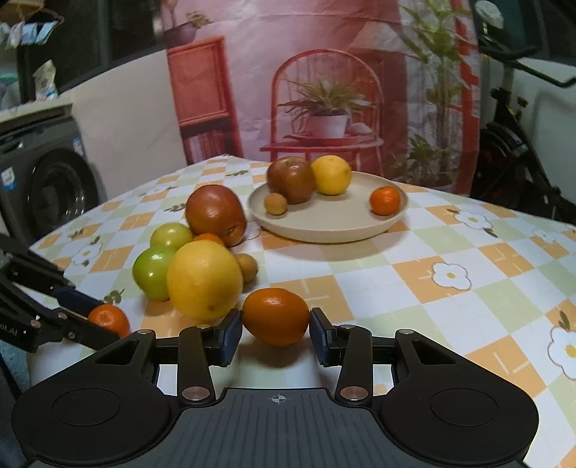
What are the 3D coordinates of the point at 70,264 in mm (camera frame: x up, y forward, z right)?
(-18, 298, -290)

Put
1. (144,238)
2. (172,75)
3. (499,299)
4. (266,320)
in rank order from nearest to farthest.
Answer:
(266,320) < (499,299) < (144,238) < (172,75)

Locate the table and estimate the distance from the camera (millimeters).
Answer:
(468, 306), 168 millimeters

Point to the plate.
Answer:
(326,230)

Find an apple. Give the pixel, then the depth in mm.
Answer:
(291,179), 322 mm

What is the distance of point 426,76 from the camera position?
2.472 feet

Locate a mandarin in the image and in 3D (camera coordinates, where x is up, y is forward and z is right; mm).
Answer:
[384, 201], at (58, 287, 125)

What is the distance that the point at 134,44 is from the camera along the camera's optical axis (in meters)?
0.966

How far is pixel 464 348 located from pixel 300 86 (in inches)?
35.79

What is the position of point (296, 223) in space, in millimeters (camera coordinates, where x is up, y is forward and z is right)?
(32, 309, 24)

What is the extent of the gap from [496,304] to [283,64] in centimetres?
90.4

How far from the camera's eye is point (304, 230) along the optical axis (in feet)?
0.804

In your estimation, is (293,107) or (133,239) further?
(293,107)

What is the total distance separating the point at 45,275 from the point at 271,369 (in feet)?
0.633

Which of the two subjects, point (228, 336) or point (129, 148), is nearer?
point (228, 336)

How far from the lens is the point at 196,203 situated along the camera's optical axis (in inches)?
9.93

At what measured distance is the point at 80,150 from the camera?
1047 millimetres

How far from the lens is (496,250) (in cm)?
22.0

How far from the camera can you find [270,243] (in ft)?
0.929

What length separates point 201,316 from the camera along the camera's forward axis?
17.1 cm

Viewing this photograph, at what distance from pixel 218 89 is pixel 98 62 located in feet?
3.069

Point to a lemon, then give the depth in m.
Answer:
(331,175), 0.336 m
